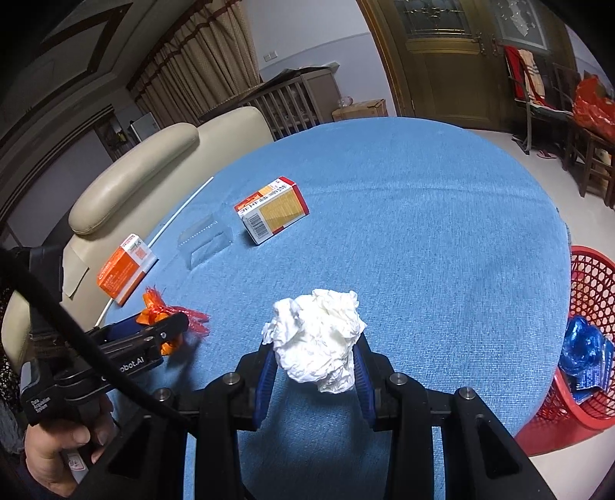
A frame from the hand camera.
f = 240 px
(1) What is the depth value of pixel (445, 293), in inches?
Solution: 6.4 in from the camera.
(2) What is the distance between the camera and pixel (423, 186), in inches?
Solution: Its depth is about 10.4 in.
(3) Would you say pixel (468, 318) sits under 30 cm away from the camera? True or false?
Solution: true
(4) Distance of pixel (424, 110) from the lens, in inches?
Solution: Roughly 71.6 in from the viewpoint.
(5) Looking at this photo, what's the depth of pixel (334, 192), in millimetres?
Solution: I'd estimate 323 mm.
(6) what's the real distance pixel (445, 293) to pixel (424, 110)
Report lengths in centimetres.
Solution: It's about 258.2 cm.
